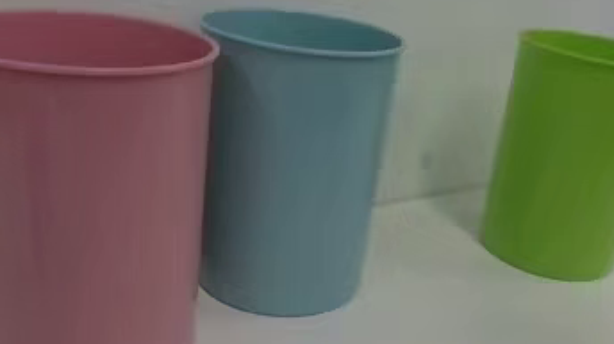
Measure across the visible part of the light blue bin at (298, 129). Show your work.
Physical size ≈ 26.4 cm
Edges: (301, 13), (301, 314)
Size in pixels = 314 − 13 = 301 px
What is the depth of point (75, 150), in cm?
37.9
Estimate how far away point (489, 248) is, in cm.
75.0
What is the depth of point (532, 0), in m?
0.799
